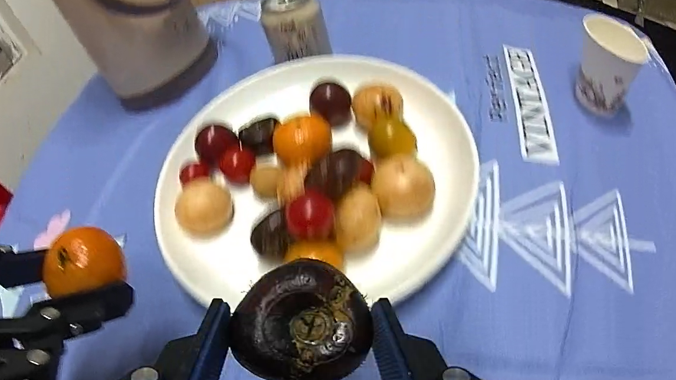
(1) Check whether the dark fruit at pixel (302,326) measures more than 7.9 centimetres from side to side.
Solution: No.
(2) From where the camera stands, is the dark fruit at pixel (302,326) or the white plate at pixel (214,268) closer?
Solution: dark fruit
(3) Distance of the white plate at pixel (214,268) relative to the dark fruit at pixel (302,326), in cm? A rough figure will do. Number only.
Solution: 17
